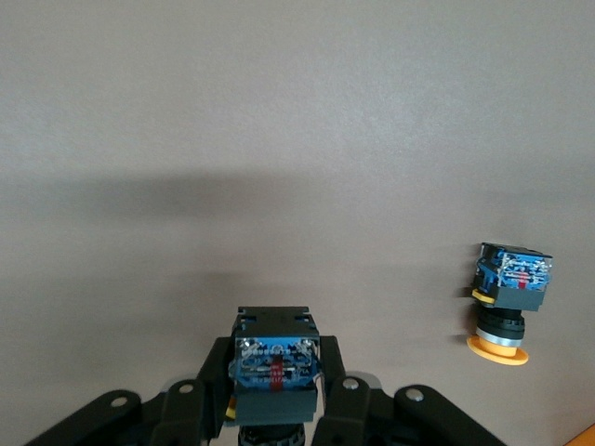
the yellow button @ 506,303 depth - 228 mm.
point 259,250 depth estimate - 244 mm.
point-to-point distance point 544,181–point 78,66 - 310 mm.
